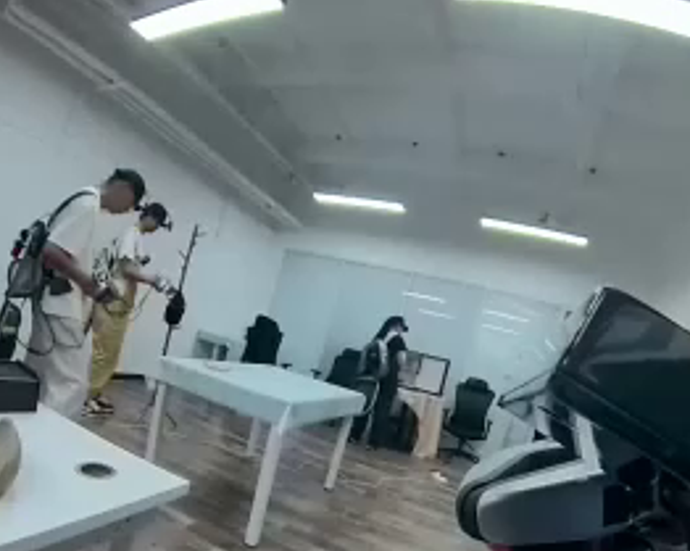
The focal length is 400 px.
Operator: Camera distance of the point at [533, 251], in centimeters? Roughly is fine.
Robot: It's roughly 506 cm from the lens.
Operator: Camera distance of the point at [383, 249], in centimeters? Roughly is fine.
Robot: It's roughly 569 cm from the lens.
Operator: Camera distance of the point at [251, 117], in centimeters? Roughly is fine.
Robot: It's roughly 491 cm from the lens.
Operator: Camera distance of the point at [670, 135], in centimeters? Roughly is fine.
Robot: It's roughly 306 cm from the lens.
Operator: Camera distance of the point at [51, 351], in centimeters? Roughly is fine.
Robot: It's roughly 168 cm from the lens.
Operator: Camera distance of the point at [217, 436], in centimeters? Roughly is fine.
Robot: It's roughly 304 cm from the lens.
